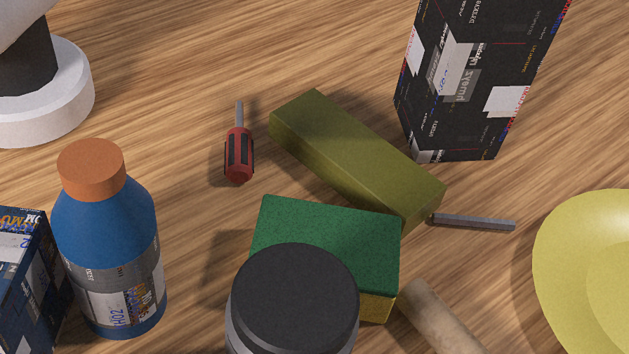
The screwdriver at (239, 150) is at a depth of 46 cm.
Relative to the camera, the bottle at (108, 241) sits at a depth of 30 cm.
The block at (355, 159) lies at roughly 46 cm from the camera.
